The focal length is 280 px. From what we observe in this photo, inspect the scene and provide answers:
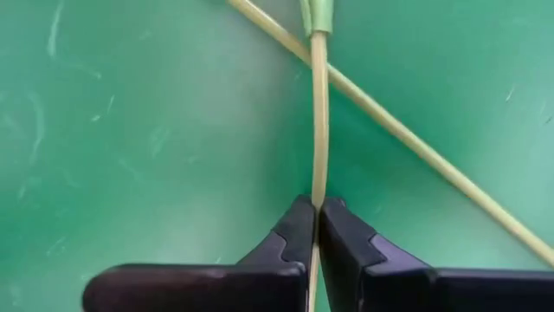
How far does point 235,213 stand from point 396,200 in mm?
66

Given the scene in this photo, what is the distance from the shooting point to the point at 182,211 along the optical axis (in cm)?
12.0

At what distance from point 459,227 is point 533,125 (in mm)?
46

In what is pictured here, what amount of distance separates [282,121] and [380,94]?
37 mm

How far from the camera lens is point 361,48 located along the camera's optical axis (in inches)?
3.97

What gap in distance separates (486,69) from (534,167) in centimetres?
4.2

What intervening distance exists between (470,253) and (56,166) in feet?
0.587

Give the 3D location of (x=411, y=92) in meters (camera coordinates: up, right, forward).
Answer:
(0.024, 0.048, 0.101)

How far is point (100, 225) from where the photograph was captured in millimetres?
125

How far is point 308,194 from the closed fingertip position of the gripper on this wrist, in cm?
0.6

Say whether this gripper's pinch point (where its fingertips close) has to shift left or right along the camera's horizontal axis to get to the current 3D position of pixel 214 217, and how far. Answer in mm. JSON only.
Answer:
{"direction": "left", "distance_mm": 38}

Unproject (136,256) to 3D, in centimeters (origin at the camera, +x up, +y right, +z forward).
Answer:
(-4.5, -6.6, 12.7)

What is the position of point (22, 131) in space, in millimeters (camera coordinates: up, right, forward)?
(12, -109, 118)

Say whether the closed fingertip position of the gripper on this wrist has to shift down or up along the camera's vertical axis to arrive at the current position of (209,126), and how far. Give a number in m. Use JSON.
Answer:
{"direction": "up", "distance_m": 0.032}

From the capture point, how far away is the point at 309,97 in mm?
104

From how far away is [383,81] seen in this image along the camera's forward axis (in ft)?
0.332

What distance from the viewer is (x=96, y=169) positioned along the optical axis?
11.9cm

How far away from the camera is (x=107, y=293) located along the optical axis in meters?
0.036

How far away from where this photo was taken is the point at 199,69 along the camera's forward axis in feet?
0.346

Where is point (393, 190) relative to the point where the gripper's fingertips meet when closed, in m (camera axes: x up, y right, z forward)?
(0.007, 0.035, 0.001)

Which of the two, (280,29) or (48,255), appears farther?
(48,255)

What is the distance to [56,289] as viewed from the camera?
0.445 ft

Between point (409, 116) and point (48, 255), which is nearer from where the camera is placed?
point (409, 116)

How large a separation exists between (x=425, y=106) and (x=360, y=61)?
29 mm
